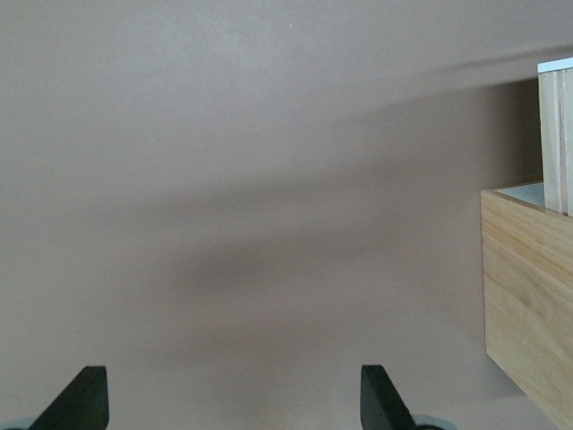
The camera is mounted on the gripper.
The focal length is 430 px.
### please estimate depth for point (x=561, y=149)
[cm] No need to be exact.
45 centimeters.

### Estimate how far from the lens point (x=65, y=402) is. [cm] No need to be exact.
12 centimeters.

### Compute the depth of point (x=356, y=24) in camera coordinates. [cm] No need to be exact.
53 centimeters.

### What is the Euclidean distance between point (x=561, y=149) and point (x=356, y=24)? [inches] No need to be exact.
11 inches.

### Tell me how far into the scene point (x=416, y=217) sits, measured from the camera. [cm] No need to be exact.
60 centimeters.

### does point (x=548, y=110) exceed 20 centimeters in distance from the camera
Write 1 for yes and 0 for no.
1

